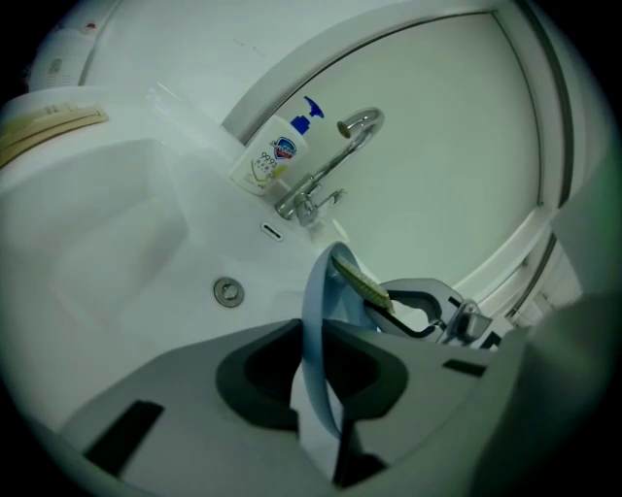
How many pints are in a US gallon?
8 pints

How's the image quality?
The picture is somewhat soft and dim, with a greenish tint, fisheye distortion and dark corners.

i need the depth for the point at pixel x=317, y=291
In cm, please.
~10.6 cm

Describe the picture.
A wide-angle view of a white sink with a chrome faucet and a pump bottle, with a gripper in the foreground holding a light blue curved object.

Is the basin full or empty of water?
It looks empty

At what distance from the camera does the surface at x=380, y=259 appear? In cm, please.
~65.7 cm

